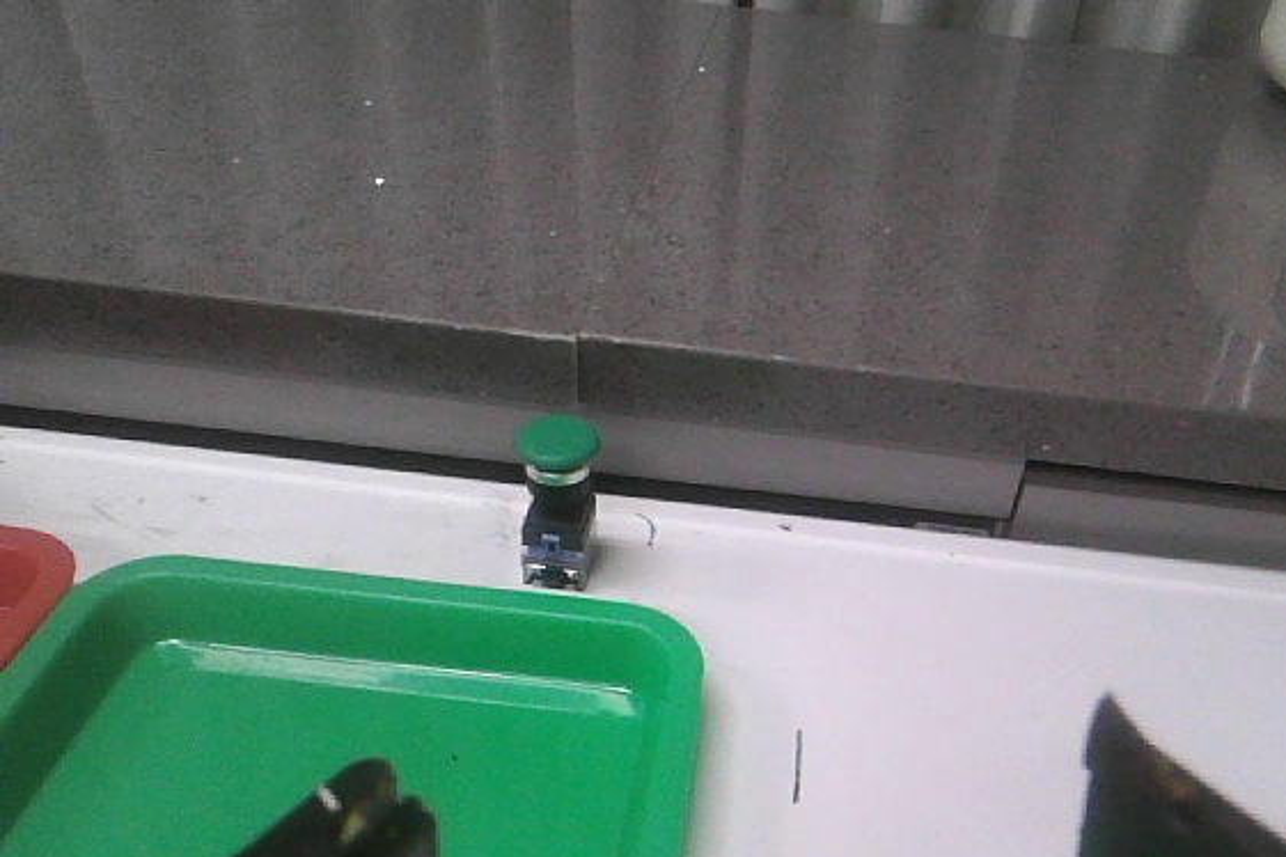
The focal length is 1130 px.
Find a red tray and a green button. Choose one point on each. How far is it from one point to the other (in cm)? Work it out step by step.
Red tray: at (37, 562), depth ≈ 47.5 cm
Green button: at (558, 445), depth ≈ 49.9 cm
Gap across the image ≈ 21.8 cm
Depth gap = 49.9 - 47.5 = 2.4 cm
Straight-line distance = √(gap across the image² + depth gap²) = √(21.8² + 2.4²) = 21.9 cm
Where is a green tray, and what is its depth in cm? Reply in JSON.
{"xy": [191, 693], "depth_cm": 46.2}
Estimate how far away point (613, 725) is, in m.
0.466
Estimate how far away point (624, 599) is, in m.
0.533
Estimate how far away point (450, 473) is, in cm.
60.1
